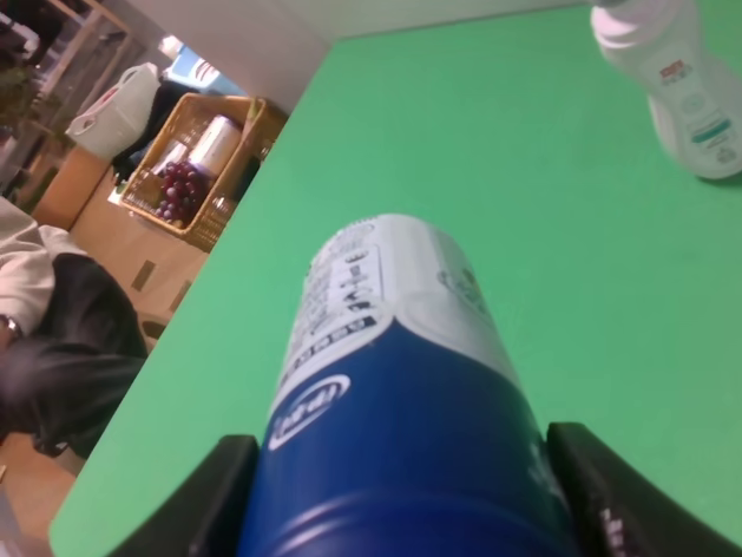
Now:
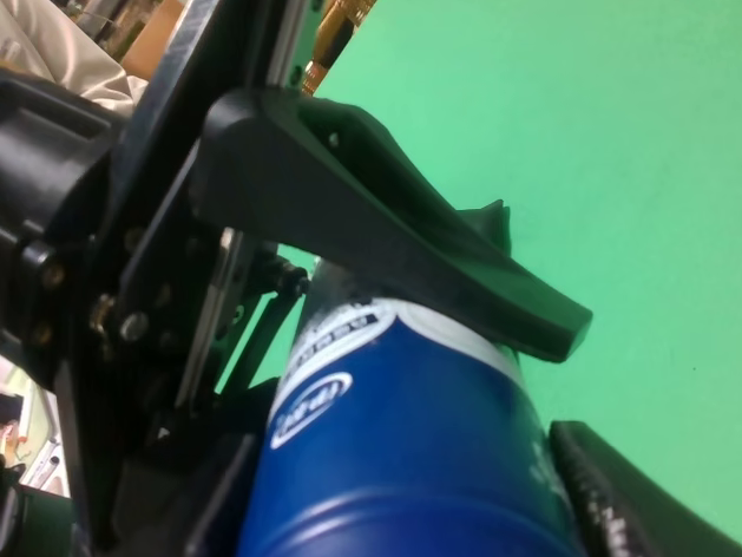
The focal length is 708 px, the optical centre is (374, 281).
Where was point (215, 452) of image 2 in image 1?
on the gripper
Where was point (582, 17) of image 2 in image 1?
[452, 148]
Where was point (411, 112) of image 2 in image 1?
[311, 244]
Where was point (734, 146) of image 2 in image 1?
[593, 256]
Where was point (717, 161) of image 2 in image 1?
[581, 270]
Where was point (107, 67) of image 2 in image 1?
[18, 221]
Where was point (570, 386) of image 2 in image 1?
hidden
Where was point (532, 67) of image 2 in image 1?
[414, 196]
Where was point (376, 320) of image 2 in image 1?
moved
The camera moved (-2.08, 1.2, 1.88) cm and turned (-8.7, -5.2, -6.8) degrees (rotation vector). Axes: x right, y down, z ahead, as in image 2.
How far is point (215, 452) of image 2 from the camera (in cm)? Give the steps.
Same point in image 1: it moves with the camera, so can't triangulate
Depth by eye: about 10.7 cm
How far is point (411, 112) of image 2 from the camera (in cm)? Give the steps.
Same point in image 1: (311, 244)
Lens distortion: small
Without the rotation = (311, 244) rotated by (8.7, 5.2, 6.8) degrees = (386, 131)
Shift in x = 386 - 411 = -25 px
Pixels from centre = 386 - 374 = 12 px
Depth = (focal length * move right - pixels from centre * move ahead) / shift = (708 * (-2.08) - 12 * 1.88) / (-25) = (-1472.64 - 22.56) / (-25) = -1495.2 / (-25) = 59.8 cm
